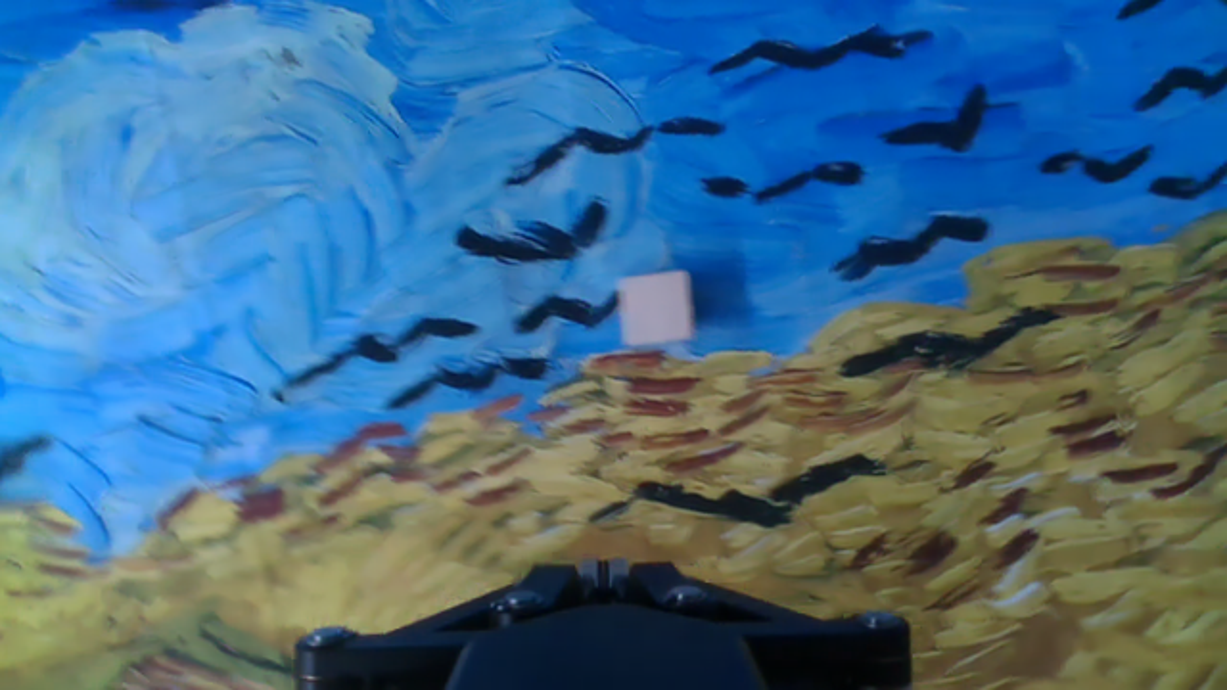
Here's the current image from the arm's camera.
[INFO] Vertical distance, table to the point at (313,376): 0.000 m
